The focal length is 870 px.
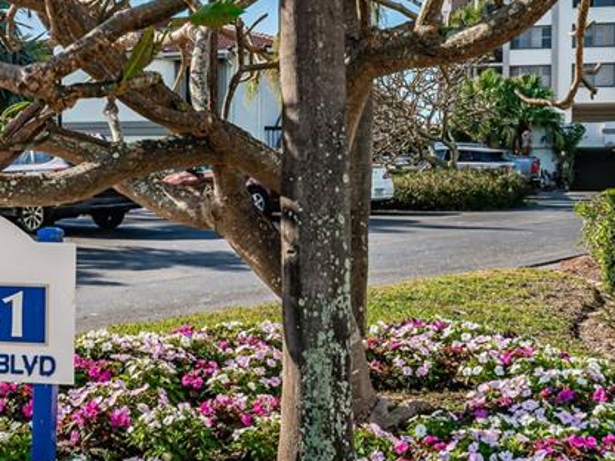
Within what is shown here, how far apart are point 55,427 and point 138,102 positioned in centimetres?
148

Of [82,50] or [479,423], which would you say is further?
[479,423]

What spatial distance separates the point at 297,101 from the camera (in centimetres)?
329

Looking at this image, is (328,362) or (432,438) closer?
(328,362)

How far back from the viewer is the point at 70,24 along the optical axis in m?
3.23

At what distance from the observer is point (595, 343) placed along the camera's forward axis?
290 inches

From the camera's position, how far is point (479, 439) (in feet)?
13.2

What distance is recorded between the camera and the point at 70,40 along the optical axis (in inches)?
130

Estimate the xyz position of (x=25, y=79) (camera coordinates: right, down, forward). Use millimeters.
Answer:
(-834, -449, 2500)

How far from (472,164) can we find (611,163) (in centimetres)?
1649

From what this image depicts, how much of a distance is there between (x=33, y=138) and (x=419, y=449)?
2216mm

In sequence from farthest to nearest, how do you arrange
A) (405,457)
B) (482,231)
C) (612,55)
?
(612,55) > (482,231) > (405,457)

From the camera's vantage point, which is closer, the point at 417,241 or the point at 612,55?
the point at 417,241

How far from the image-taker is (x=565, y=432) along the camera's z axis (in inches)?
164

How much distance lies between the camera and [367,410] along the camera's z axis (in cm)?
454

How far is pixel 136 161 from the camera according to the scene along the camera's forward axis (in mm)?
3456

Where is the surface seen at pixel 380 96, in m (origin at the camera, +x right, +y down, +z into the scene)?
(2.02, -3.78, 24.33)

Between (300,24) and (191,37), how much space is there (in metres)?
2.02

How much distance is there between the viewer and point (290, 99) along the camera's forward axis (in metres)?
3.31

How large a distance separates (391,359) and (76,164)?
2471 millimetres

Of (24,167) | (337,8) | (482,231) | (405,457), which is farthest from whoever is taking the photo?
(482,231)

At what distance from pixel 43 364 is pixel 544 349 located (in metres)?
3.37

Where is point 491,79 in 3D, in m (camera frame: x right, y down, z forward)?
(7.48, -6.26, 35.80)
